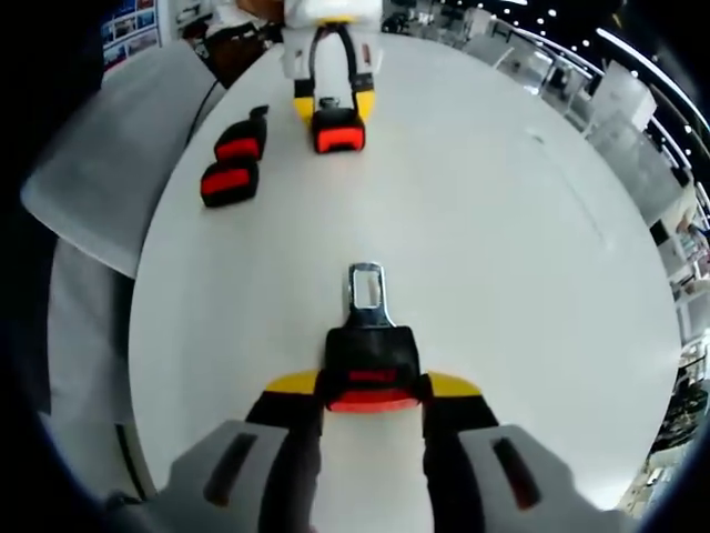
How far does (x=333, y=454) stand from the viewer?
10.9 cm

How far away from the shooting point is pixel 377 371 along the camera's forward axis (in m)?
0.111

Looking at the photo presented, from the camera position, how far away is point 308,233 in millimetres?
173

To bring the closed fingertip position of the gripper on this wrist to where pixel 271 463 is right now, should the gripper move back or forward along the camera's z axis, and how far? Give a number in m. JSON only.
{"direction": "back", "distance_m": 0.082}

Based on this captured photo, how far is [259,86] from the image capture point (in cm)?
32.5

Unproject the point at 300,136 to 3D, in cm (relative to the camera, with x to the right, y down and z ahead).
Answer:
(-7.2, -15.8, 23.2)

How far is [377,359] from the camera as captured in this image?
0.115 metres

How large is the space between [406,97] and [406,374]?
1.324 feet

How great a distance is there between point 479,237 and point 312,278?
0.144 meters

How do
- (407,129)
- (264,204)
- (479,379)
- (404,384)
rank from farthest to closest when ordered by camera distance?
1. (407,129)
2. (264,204)
3. (479,379)
4. (404,384)

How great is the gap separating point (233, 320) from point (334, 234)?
0.096 metres

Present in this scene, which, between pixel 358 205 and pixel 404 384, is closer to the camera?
pixel 404 384

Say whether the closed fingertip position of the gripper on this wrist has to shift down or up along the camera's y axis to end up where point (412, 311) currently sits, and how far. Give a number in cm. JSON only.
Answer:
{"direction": "up", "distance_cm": 3.6}

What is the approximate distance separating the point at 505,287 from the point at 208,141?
0.382 metres

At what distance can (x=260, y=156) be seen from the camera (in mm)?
201

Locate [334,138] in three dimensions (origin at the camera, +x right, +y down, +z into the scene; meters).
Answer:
(-0.027, -0.129, 0.199)

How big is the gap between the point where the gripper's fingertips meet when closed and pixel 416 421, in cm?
4.3

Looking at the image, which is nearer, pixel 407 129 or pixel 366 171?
pixel 366 171

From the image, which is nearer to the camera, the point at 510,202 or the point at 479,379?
the point at 479,379

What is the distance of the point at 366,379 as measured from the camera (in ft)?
0.354

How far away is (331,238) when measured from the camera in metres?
0.173

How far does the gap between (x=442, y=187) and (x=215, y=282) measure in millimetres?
215

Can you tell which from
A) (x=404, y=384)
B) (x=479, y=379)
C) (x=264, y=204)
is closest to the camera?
(x=404, y=384)

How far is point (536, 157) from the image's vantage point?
0.281 meters

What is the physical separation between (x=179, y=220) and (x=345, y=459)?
24.1 cm

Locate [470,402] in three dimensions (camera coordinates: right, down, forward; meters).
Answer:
(0.043, 0.051, 0.075)

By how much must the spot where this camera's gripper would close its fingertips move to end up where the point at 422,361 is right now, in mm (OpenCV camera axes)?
(34, -5, 14)
